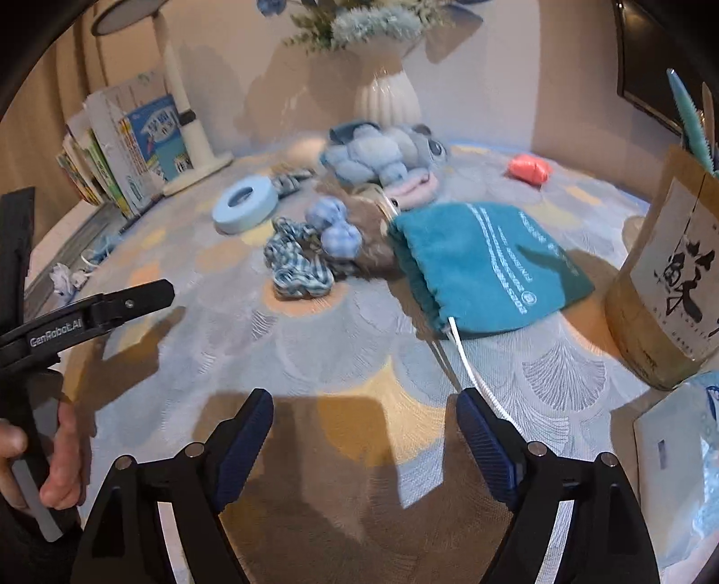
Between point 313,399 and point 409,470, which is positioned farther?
point 313,399

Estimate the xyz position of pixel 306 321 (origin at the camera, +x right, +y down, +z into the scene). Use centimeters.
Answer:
(-3.2, 0.2, 15.5)

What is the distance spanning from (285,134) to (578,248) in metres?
0.490

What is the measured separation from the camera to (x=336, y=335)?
14.6 centimetres

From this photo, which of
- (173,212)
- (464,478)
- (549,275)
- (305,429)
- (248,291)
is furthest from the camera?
(173,212)

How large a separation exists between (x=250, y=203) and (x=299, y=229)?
0.083 m

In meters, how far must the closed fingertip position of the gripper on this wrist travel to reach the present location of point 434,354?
0.039

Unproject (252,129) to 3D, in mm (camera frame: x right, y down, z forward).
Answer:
(-210, -362, 412)

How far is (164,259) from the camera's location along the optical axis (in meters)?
0.228

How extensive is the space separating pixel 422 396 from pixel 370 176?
0.192 meters

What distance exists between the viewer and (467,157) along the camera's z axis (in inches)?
11.44

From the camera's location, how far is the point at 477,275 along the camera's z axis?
140 mm

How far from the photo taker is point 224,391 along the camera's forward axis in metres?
0.131

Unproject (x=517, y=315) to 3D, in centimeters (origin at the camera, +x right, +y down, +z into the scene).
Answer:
(8.3, -0.1, 13.2)

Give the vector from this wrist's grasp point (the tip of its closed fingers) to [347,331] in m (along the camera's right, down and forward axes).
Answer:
(-0.009, -0.029, 0.018)

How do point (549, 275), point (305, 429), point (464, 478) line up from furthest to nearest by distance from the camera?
1. point (549, 275)
2. point (305, 429)
3. point (464, 478)

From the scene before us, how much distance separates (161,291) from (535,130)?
0.512 metres

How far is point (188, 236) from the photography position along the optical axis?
0.809 ft

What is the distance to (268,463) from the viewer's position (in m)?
0.106

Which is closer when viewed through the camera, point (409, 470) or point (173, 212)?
point (409, 470)

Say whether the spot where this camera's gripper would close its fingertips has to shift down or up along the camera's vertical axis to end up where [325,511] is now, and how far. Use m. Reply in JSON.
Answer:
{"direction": "down", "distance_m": 0.042}

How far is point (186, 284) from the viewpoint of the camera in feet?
0.637

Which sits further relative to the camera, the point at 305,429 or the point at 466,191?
the point at 466,191

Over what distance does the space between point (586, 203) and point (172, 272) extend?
0.432 meters

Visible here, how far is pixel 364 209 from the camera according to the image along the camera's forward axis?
14.9 cm

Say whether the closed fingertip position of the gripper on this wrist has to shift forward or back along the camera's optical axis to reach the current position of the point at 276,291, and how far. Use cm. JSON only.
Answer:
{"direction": "forward", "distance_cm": 4.4}
